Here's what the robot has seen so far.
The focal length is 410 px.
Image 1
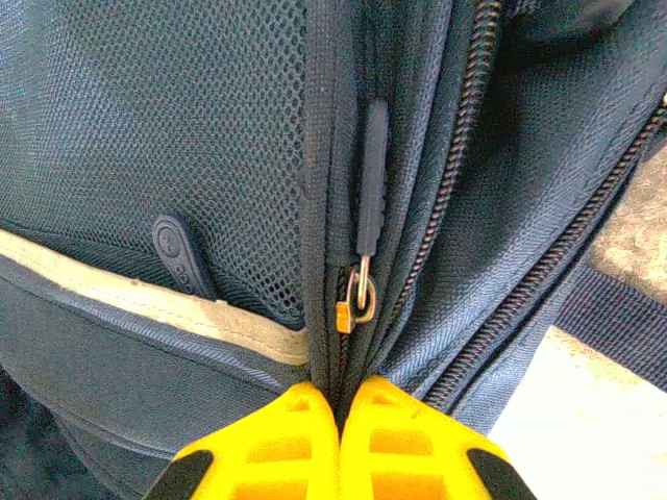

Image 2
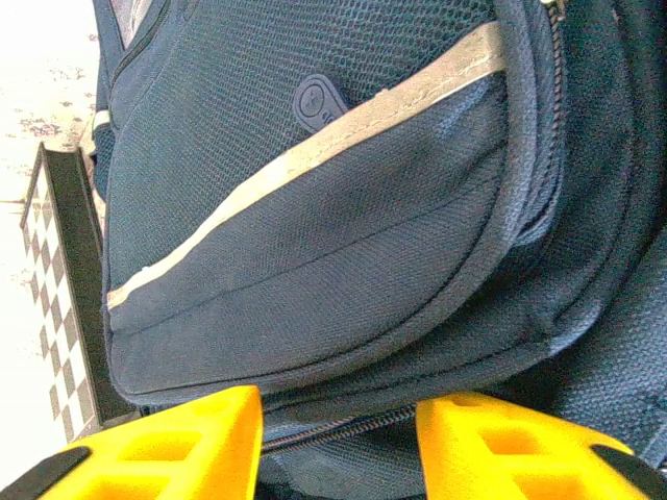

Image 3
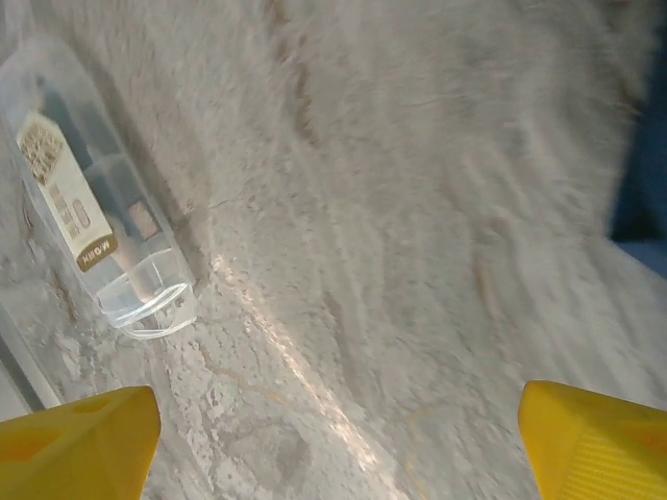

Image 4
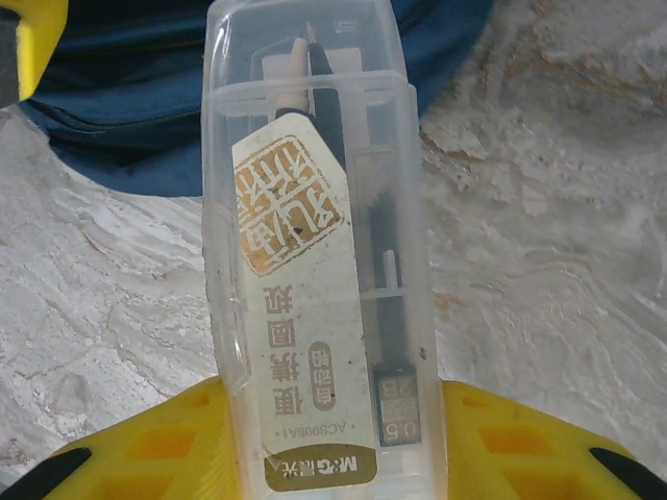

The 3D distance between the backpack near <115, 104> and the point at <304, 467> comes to 18.7 centimeters.
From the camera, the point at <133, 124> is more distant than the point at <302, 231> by 11.7 centimeters.
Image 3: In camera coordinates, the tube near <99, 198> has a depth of 17.4 centimeters.
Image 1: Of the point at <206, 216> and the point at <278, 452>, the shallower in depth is the point at <278, 452>.
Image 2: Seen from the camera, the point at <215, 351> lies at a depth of 11.7 centimeters.
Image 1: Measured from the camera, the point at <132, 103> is 10.4 centimeters away.
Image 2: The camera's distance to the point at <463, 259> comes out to 7.0 centimeters.
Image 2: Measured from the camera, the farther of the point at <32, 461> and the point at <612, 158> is the point at <32, 461>.
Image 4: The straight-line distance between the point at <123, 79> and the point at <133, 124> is 2.0 centimeters.
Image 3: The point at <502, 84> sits 14.9 centimeters from the camera.
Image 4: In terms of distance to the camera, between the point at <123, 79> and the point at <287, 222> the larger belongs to the point at <123, 79>.
